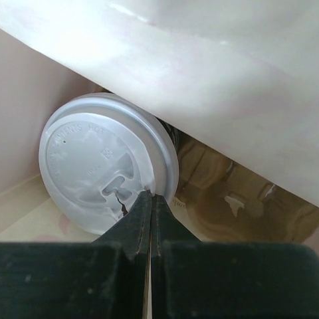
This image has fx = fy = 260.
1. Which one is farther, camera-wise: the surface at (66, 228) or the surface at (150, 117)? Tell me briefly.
Looks like the surface at (66, 228).
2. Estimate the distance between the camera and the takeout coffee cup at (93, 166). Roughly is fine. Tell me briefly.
I'd say 162 mm.
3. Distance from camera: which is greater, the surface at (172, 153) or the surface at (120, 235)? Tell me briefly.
The surface at (172, 153) is farther.
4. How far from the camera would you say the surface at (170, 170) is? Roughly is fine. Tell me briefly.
It's roughly 153 mm from the lens.
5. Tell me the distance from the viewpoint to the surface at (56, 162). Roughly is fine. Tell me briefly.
The surface at (56, 162) sits about 172 mm away.
